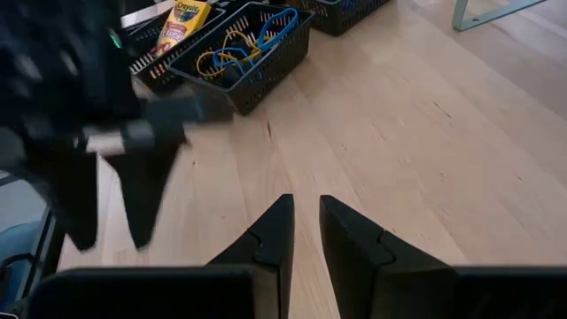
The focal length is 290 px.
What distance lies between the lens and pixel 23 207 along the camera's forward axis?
324 mm

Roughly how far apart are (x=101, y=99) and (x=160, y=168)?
0.189 ft

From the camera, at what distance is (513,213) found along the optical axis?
207 millimetres

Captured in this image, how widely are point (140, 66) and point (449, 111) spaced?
41.2 cm

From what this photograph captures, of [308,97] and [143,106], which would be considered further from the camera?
[308,97]

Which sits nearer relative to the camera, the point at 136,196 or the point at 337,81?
the point at 136,196

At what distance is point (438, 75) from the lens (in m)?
0.31

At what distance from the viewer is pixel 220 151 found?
1.012ft

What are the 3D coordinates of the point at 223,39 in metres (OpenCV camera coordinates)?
(-0.076, -0.155, 0.375)

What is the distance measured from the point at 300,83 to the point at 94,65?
23.3 cm

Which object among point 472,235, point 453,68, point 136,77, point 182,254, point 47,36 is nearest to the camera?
point 47,36

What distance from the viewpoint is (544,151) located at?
230 millimetres

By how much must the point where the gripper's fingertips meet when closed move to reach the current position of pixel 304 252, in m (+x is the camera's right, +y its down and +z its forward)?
(0.007, 0.055, 0.115)

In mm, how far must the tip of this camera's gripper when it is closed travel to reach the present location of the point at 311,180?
154

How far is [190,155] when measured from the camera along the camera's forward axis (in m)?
0.32

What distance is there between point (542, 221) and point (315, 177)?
0.17 metres

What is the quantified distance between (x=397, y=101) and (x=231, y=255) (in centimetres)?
28.0

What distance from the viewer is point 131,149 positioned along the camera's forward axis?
6.40 inches

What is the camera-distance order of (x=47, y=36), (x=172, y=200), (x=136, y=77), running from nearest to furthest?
(x=47, y=36)
(x=172, y=200)
(x=136, y=77)

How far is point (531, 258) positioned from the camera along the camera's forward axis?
18.8cm

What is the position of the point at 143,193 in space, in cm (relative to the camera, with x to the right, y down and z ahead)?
(-8.8, 2.3, 18.1)

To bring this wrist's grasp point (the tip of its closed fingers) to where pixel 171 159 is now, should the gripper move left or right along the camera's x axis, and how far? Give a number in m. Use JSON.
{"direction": "left", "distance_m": 0.088}

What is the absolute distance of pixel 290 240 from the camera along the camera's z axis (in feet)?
0.24

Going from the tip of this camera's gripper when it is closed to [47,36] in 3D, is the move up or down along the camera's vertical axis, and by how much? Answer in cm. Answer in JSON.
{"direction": "up", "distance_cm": 7.7}

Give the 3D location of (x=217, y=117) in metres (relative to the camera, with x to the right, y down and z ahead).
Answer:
(-0.038, -0.024, 0.168)

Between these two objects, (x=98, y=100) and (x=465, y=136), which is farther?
(x=465, y=136)

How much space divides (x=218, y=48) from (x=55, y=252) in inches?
11.36
